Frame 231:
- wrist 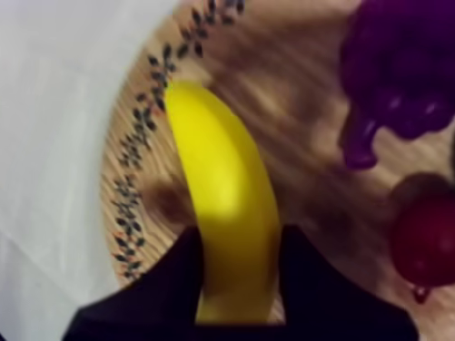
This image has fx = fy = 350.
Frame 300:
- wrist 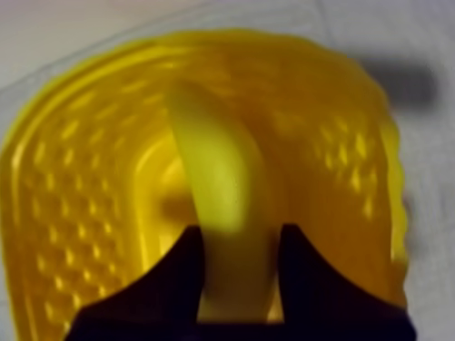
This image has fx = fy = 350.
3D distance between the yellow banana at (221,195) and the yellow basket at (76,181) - 11.5 centimetres
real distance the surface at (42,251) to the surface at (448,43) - 29.4 centimetres
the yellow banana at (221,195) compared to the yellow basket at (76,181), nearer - the yellow banana
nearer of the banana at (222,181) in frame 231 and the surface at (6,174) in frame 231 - the banana at (222,181) in frame 231
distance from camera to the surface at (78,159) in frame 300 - 19.5 centimetres
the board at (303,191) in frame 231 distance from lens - 18.8 centimetres
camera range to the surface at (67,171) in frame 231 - 24.4 centimetres
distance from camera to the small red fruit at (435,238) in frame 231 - 12.8 centimetres
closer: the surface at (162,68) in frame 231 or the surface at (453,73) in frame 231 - the surface at (453,73) in frame 231
